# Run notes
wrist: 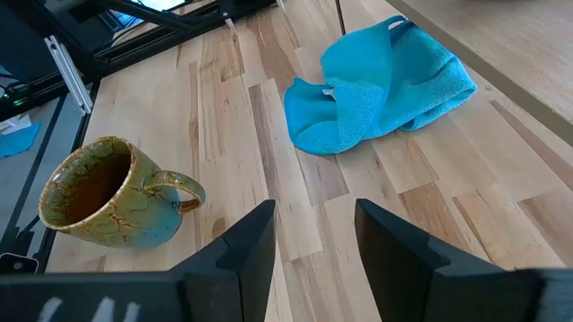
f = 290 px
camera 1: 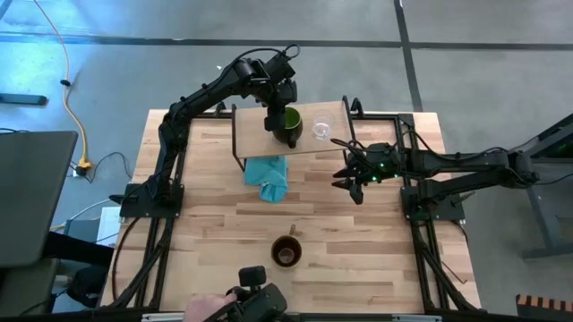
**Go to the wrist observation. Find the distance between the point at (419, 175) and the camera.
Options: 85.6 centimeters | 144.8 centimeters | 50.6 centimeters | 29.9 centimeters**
29.9 centimeters

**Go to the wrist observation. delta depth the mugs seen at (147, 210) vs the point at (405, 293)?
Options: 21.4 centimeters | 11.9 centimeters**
21.4 centimeters

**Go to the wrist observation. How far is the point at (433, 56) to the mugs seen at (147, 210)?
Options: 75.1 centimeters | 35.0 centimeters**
35.0 centimeters

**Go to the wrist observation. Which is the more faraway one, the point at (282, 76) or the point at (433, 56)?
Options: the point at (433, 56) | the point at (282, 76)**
the point at (282, 76)

